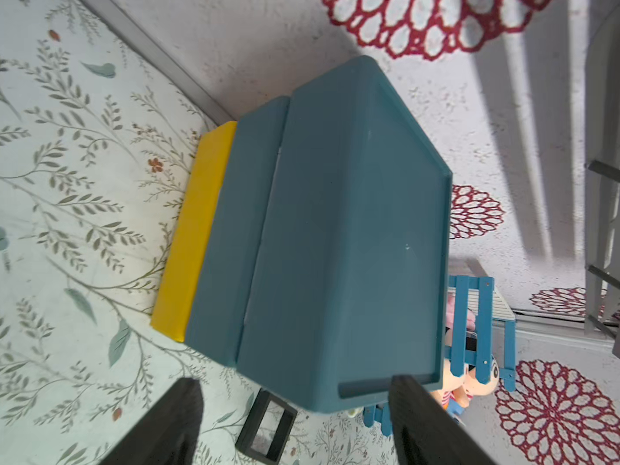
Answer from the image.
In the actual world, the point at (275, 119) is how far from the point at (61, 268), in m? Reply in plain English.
The distance of the point at (275, 119) from the point at (61, 268) is about 0.212 m.

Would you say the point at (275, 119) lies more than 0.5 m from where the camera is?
no

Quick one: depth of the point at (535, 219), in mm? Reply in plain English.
From the viewpoint of this photo, the point at (535, 219) is 429 mm away.

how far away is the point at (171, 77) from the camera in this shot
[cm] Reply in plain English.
In camera coordinates, the point at (171, 77) has a depth of 32.0 cm.

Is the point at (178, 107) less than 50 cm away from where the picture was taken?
yes

